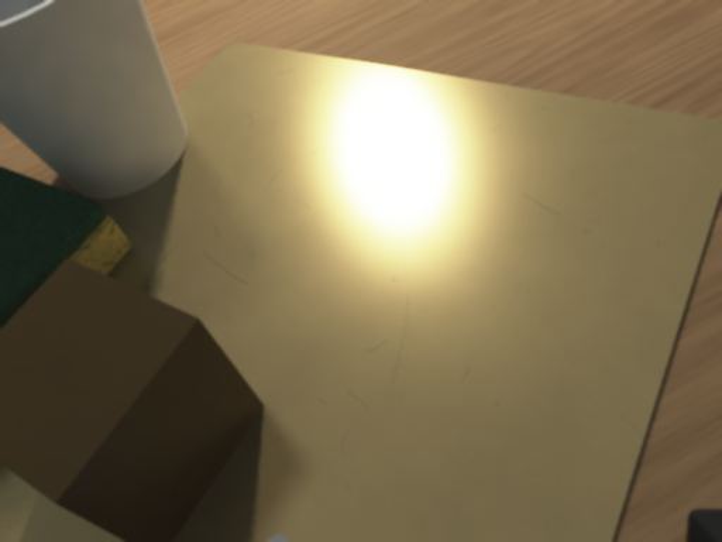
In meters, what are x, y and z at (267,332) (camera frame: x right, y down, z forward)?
(-0.031, 0.021, 0.219)

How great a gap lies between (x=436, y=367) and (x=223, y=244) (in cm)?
9.7

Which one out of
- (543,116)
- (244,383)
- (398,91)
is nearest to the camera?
(244,383)

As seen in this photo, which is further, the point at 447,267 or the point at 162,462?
the point at 447,267

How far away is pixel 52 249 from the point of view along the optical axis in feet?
0.748

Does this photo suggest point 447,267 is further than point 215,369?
Yes

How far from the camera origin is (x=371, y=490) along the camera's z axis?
180mm

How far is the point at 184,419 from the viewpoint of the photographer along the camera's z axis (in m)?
0.171

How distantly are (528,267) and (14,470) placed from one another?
0.508 feet

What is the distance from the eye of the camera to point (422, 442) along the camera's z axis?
0.609ft

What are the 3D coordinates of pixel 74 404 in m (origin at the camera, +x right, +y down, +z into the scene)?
(-0.068, 0.032, 0.155)

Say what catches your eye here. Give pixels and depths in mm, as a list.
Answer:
- cube [117, 404]: 153 mm
- cup [89, 92]: 231 mm

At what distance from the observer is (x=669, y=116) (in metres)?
0.239

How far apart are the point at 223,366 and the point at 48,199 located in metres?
0.116

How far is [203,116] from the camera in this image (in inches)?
11.71

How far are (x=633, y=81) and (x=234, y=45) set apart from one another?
0.616 ft

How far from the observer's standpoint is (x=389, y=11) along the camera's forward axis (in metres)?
0.318

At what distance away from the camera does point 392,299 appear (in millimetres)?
216
